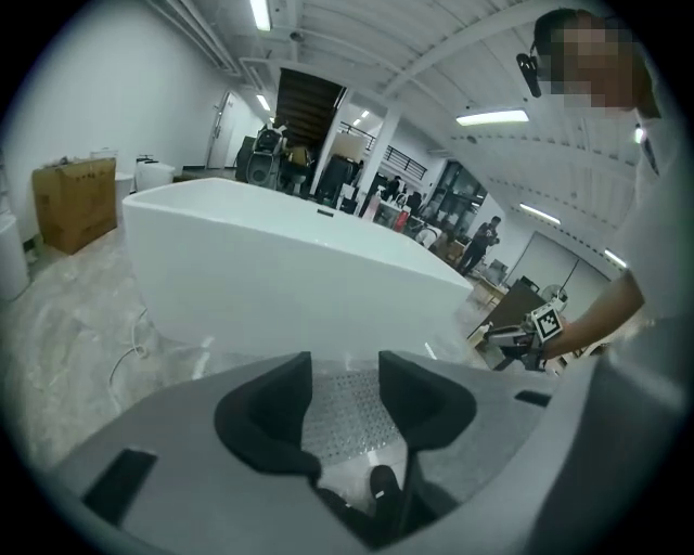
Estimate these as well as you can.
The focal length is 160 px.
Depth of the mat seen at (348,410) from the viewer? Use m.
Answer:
Roughly 0.564 metres from the viewpoint.
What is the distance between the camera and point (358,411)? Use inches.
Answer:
It's about 22.5 inches away.
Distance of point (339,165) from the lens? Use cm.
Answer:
Depth: 294.5 centimetres.
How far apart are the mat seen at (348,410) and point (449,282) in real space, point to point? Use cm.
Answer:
approx 70.0 centimetres
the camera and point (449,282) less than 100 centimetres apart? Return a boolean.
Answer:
True
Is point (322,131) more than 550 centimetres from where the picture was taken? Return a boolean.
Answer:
False
